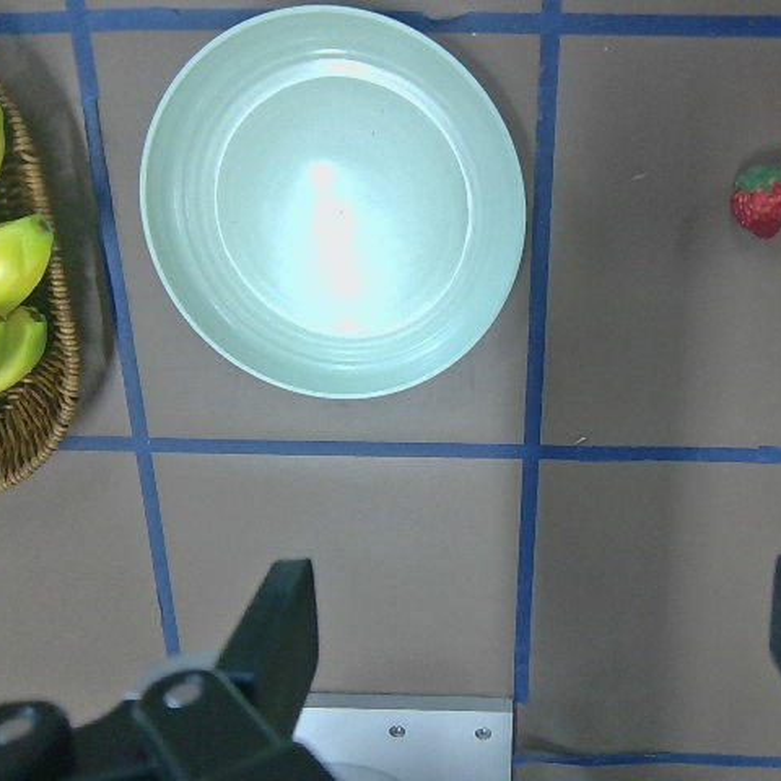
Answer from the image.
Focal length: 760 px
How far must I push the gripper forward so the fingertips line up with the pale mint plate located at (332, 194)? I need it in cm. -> 26.8
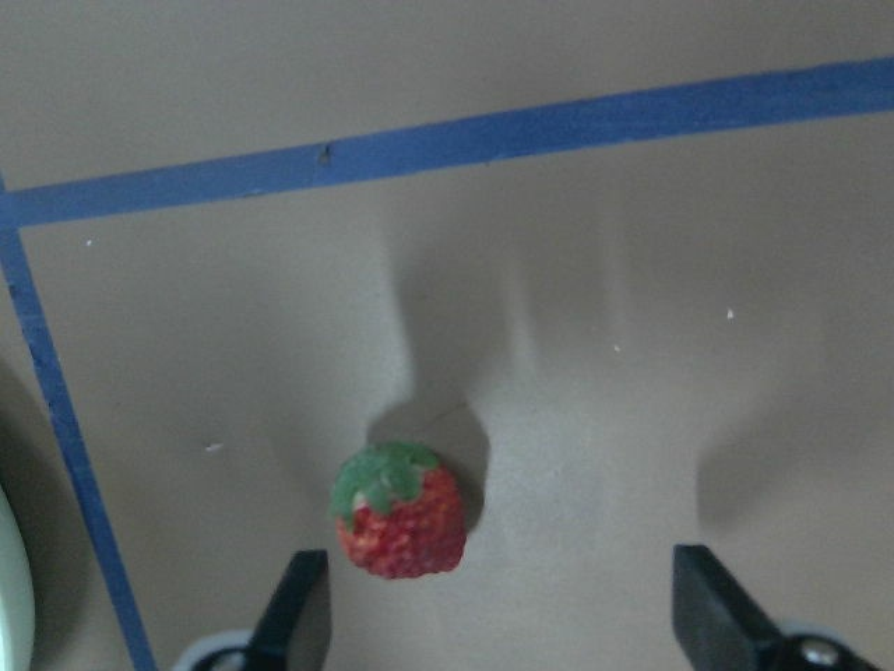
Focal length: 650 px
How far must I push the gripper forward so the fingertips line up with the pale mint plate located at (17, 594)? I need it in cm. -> 2.7
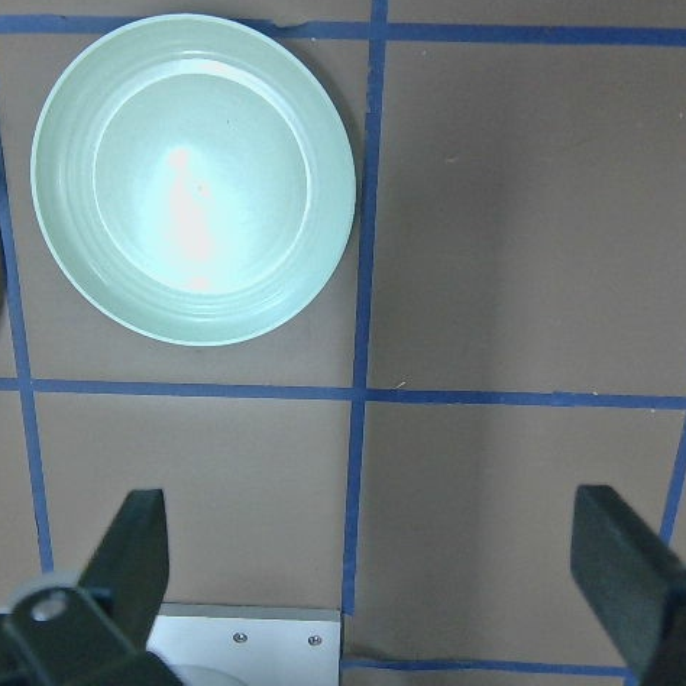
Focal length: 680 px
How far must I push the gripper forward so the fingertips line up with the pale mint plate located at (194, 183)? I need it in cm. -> 29.0
